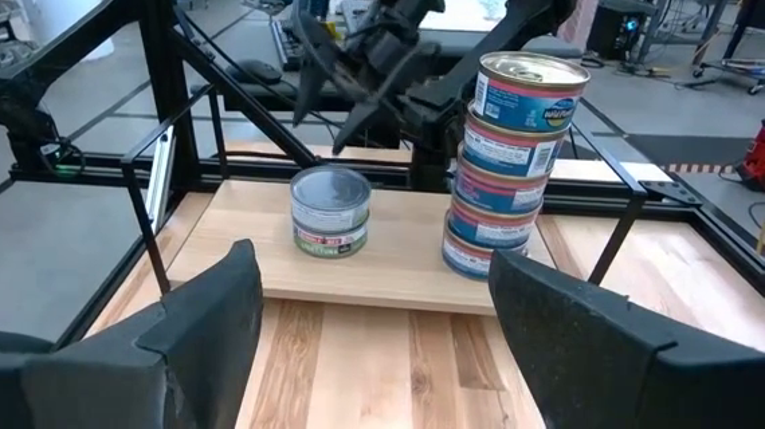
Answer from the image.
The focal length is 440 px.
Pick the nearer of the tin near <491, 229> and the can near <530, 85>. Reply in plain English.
Weighing the tin near <491, 229> against the can near <530, 85> for camera distance, the nearer is the can.

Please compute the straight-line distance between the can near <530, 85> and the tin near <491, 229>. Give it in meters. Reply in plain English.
As the crow flies, the can near <530, 85> to the tin near <491, 229> is 0.137 m.

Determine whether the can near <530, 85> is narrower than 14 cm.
Yep

